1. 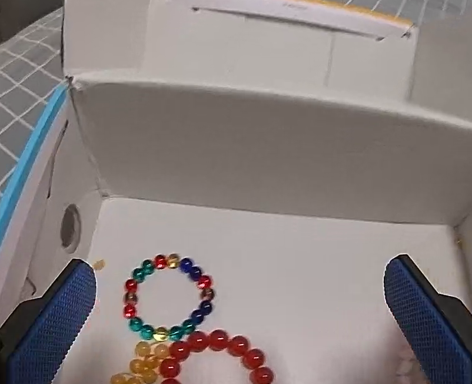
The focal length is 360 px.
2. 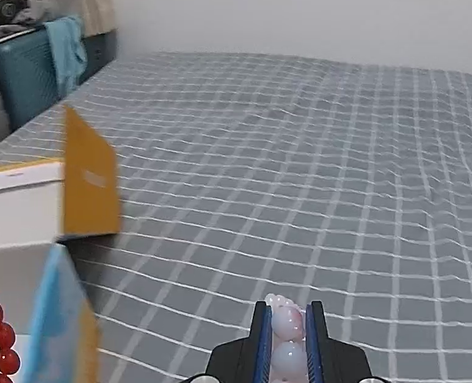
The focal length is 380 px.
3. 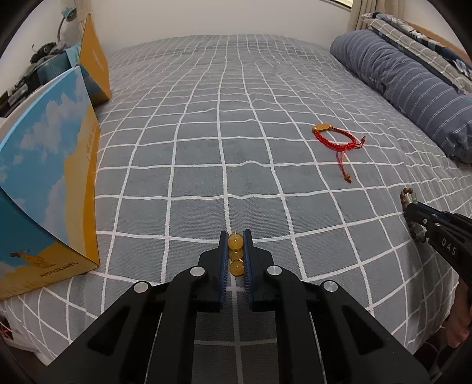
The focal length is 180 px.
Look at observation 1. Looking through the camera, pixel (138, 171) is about 26.4 centimetres away.
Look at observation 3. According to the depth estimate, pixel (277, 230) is 13.4 centimetres from the camera.
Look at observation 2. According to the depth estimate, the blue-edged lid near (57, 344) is 24.8 centimetres from the camera.
